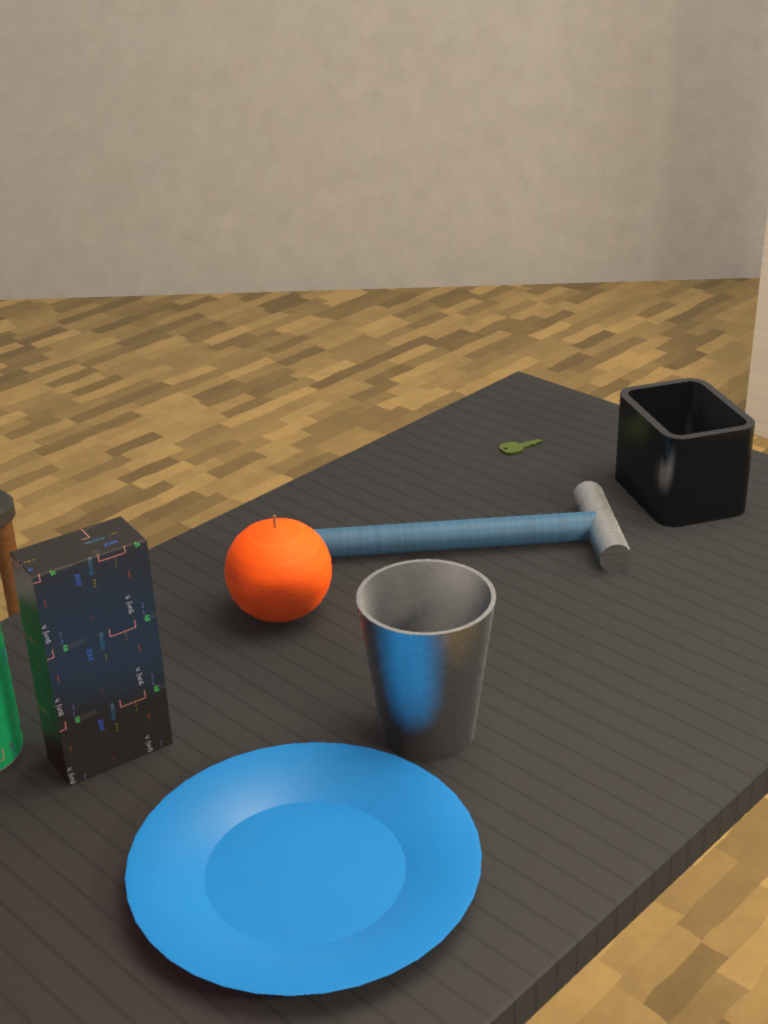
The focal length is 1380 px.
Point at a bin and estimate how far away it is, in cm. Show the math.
Position in the image: (683, 463)
Opposite edges: (617, 448), (750, 456)
Apparent size = sqrt((750 - 617)^2 + (456 - 448)^2) = 133 px
Actual size ≈ 12.2 cm
Depth = focal length * actual size / apparent size = 1380 * 12.2 / 133 = 126.6 cm
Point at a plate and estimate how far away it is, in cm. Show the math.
Position in the image: (303, 868)
Opposite edges: (125, 881), (481, 856)
Apparent size = sqrt((481 - 125)^2 + (881 - 856)^2) = 357 px
Actual size ≈ 21.3 cm
Depth = focal length * actual size / apparent size = 1380 * 21.3 / 357 = 82.3 cm
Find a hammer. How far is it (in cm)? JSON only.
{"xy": [494, 532], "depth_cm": 116.0}
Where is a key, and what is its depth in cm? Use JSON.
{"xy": [517, 447], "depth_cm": 133.1}
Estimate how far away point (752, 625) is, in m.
1.064
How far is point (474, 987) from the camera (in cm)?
76.5
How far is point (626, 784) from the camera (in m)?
0.908
